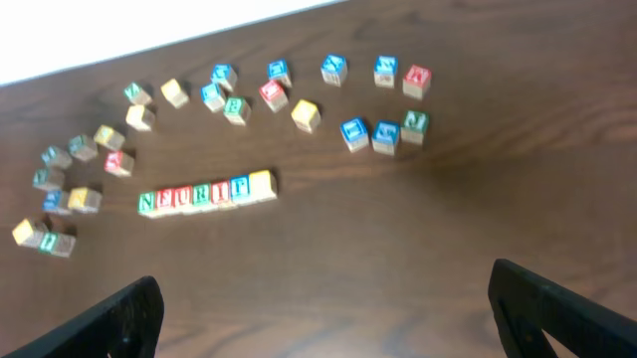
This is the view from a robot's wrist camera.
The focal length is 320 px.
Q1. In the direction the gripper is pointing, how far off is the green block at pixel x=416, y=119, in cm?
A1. 35.4 cm.

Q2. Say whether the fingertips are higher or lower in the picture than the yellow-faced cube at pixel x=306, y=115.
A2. Lower.

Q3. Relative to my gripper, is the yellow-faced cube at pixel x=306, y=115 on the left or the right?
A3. Left.

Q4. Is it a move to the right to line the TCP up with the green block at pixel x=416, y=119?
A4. Yes.

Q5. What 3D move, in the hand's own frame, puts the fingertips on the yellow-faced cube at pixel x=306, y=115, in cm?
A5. Left: 1.7 cm, down: 4.3 cm and forward: 39.6 cm.

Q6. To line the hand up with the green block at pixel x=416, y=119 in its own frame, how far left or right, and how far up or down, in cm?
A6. Right: 13.3 cm and down: 3.8 cm.

